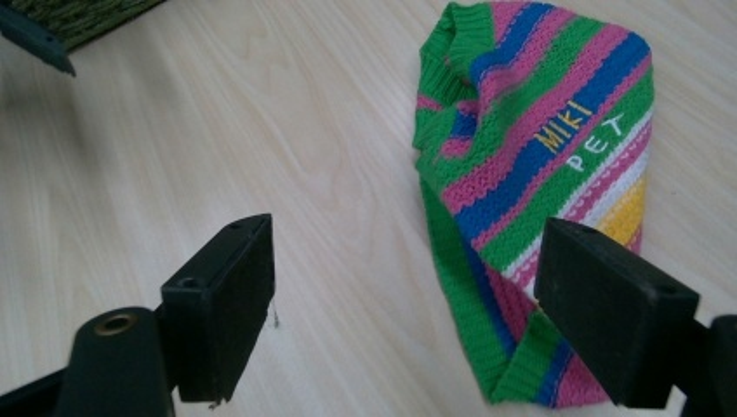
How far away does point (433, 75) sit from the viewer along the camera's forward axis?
0.223 meters

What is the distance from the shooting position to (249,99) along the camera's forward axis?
0.882ft

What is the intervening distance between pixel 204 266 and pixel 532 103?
189 mm

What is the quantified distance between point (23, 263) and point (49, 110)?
0.127 meters

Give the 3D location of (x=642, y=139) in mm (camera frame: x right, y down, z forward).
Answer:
(133, -33, 182)

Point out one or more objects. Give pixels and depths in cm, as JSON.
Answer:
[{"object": "striped knit garment", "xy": [537, 174], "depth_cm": 18.7}]

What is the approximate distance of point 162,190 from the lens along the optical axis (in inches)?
9.98

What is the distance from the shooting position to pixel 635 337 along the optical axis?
0.065 metres

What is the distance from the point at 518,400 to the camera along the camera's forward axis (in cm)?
17.1

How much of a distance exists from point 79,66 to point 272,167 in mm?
212

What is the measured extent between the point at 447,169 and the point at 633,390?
120 mm

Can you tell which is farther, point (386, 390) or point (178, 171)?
point (178, 171)

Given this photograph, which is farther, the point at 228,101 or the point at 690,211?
the point at 228,101

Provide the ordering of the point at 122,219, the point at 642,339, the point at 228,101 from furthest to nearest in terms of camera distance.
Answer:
the point at 228,101, the point at 122,219, the point at 642,339

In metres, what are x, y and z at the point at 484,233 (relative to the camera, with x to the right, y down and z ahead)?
(0.052, 0.011, 0.171)

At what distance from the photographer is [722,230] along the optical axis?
188 mm

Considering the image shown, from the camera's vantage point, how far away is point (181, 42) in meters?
0.302

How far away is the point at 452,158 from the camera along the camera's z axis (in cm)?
17.8
